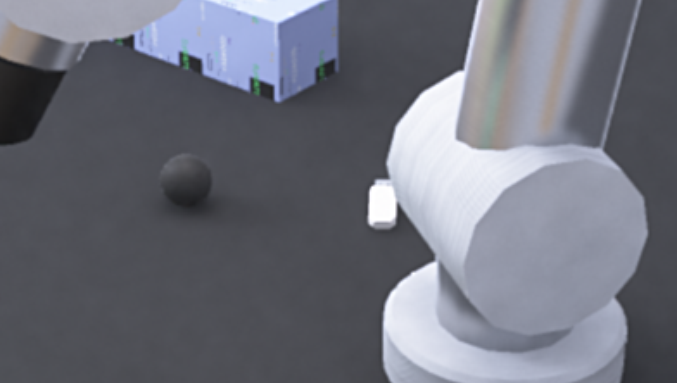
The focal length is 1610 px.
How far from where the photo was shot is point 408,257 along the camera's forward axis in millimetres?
998

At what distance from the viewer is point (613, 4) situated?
764mm

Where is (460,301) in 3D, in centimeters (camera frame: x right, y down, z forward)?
(6.4, 5.8, 84.7)

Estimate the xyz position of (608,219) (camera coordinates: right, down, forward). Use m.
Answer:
(0.136, 0.014, 0.804)

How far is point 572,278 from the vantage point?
0.815 meters

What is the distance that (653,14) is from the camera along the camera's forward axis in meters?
1.330

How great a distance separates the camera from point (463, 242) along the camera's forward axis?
788 millimetres

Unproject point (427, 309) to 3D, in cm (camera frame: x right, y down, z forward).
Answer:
(4.9, 6.5, 88.5)

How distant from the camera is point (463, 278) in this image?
0.796m

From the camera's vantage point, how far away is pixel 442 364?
840 mm

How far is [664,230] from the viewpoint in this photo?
102.7 centimetres

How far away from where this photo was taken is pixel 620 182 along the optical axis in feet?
2.607
